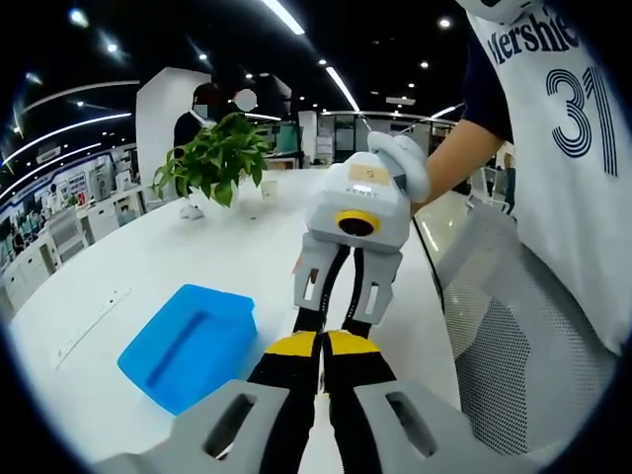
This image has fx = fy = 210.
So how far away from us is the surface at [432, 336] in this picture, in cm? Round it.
The camera is 23cm from the surface at [432, 336].
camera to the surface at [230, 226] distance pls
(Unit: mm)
The depth is 586mm.
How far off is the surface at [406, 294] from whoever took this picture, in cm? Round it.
31cm from the camera.
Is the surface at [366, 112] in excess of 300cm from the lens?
Yes.
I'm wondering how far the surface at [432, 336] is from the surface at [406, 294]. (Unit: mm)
Straight line: 92mm.
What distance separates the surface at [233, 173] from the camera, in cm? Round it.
Estimated at 55cm.
